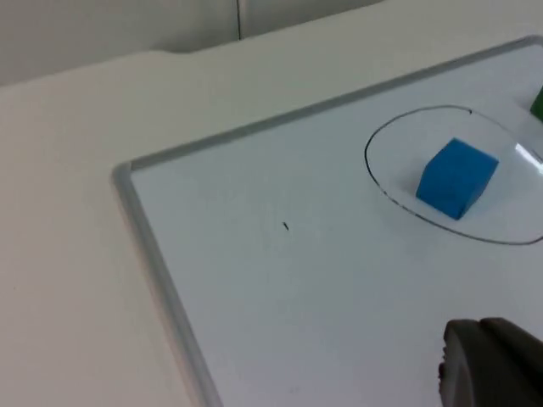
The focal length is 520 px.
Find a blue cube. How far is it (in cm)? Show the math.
Position in the image: (456, 178)
Edge pixels: (437, 210), (472, 147)
Size in the image = √((472 − 437)² + (210 − 147)²) = 72 px
Actual size ≈ 6.9 cm
Distance = focal length × actual size ÷ size in the image = 520 × 6.9 ÷ 72 = 49.8 cm
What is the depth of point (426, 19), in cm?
75.0
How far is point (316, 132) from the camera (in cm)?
59.3
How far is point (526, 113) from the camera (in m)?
0.619
